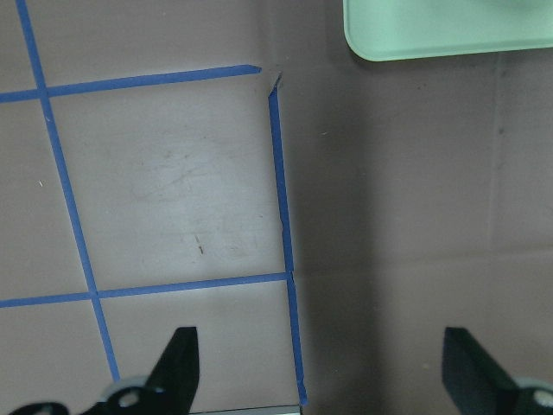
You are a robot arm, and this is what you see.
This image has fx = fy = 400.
depth of the spot at (479,388)
Measure in mm. Answer in JSON.
=> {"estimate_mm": 109}
closer to camera: the spot at (188,300) or the spot at (346,22)? Answer in JSON.
=> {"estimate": "spot at (346,22)"}
Kindly provide the distance between the spot at (15,185) and the spot at (63,128). Measure in mm. Answer in JSON.
=> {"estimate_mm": 91}
